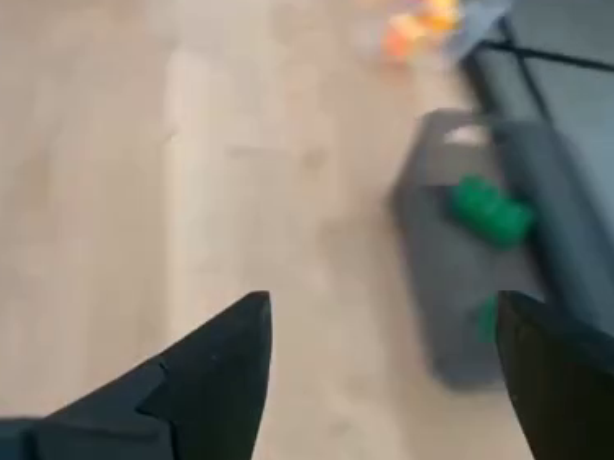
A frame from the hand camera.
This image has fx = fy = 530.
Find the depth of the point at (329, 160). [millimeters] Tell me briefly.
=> Around 430 mm.
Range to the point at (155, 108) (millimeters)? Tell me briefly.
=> 408 mm or so.
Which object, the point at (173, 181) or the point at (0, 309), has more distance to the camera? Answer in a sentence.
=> I'd go with the point at (173, 181).
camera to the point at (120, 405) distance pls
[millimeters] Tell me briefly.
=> Somewhere near 63 mm.
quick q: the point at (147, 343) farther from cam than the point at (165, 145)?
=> no
